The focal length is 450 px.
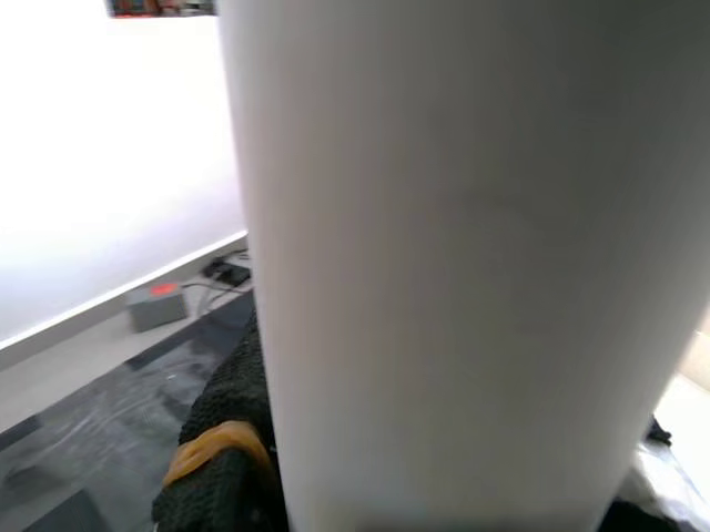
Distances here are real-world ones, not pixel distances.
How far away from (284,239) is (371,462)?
0.111ft

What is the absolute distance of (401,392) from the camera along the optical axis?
5.7cm

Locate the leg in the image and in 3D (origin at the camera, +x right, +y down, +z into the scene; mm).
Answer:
(455, 266), at (11, 0, 49)

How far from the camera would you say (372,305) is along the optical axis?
0.053m

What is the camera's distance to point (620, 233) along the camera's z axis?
47 mm

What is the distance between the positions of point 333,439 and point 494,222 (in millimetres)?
38

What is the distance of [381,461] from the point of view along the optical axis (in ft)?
0.205

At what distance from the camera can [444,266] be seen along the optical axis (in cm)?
4.9

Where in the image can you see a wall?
[110, 165]

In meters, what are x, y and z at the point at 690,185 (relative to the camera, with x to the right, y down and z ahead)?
(0.035, -0.008, 0.047)

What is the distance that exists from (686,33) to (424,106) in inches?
0.99

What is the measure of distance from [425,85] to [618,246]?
27mm

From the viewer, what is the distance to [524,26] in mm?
42

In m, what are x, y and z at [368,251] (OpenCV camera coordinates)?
(0.001, -0.001, 0.051)

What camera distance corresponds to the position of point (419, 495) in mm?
64

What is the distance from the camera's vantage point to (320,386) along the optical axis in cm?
6.1
